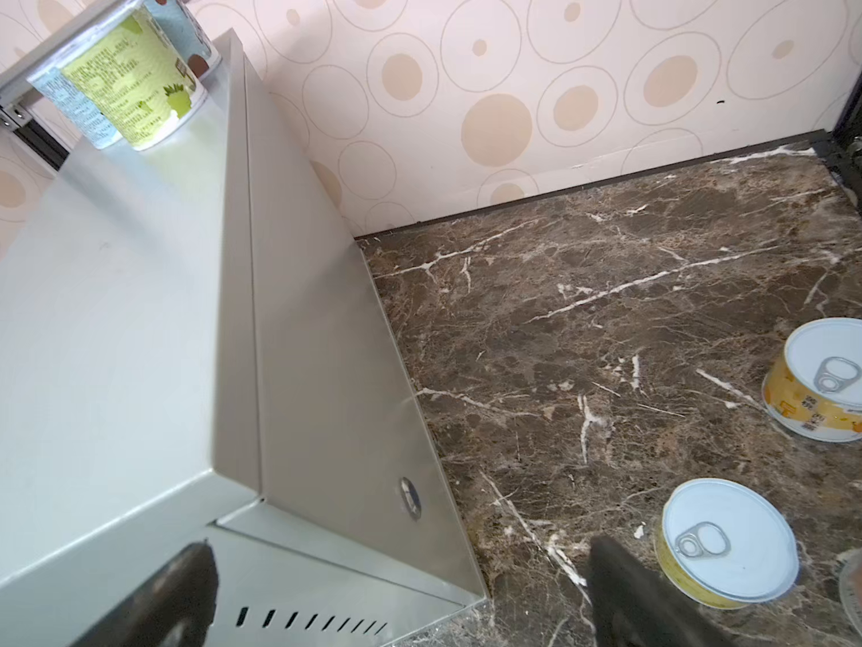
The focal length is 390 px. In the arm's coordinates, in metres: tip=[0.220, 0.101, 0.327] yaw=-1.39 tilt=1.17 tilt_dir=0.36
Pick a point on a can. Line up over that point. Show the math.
Can: pixel (723, 538)
Where the gripper would land: (542, 630)
Offset right in the picture ≈ 0.140 m
Offset up in the picture ≈ 0.044 m
Picture right, in the arm's axes = (cos(yaw), sin(yaw)) = (cos(-1.39), sin(-1.39)) = (0.180, -0.984)
Picture up, in the arm's axes = (-sin(yaw), cos(yaw)) = (0.984, 0.180)
Move = offset right × picture right + offset up × picture up = 0.140 × (0.180, -0.984) + 0.044 × (0.984, 0.180) = (0.068, -0.130) m
New position = tip + move = (0.220, 0.101) + (0.068, -0.130) = (0.288, -0.029) m
Length of the move = √(0.068² + (-0.130)²) = 0.147 m
Lined up before the move (within 0.02 m)? 0.147 ≥ 0.02, so no
